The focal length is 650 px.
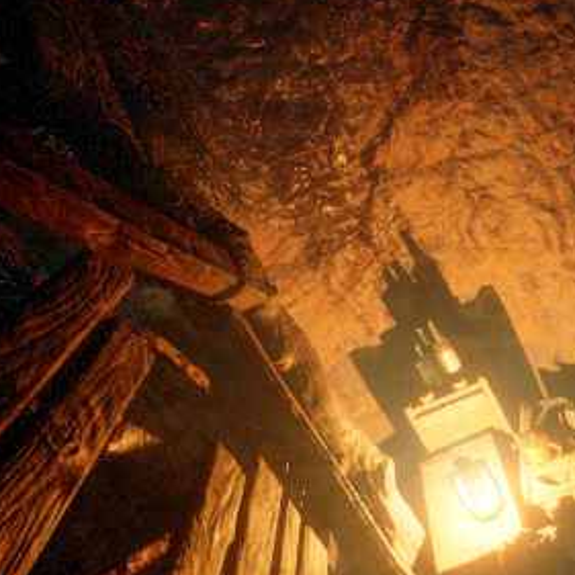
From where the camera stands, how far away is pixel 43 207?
2125 millimetres

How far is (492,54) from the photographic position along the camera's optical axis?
434 centimetres

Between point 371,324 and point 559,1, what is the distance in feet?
9.49

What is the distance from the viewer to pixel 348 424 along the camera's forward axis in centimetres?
396

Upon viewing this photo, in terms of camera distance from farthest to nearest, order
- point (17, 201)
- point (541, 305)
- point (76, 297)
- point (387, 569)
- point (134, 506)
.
point (541, 305)
point (387, 569)
point (134, 506)
point (76, 297)
point (17, 201)

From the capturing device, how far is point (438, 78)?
4.52 metres

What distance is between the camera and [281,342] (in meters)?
3.72

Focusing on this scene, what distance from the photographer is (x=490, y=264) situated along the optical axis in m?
5.14

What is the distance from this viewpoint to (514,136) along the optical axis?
14.8 feet

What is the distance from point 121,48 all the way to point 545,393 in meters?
4.34

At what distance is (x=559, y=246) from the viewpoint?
478 centimetres

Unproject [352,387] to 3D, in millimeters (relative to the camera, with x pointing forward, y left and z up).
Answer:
(5816, -609, -887)

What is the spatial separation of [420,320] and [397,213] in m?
0.99

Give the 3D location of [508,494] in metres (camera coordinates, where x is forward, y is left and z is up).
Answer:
(4.12, -1.44, -1.34)

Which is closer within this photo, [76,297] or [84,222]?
[84,222]

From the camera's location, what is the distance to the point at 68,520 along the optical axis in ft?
8.59

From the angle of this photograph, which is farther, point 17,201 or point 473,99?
point 473,99

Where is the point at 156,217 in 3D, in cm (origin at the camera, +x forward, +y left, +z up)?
(262, 48, 27)

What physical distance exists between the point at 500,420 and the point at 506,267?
4.02ft

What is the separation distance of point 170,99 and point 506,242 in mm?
2795

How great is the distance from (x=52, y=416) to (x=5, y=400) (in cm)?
18

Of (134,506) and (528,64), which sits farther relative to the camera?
(528,64)

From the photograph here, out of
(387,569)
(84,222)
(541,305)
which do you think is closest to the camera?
(84,222)
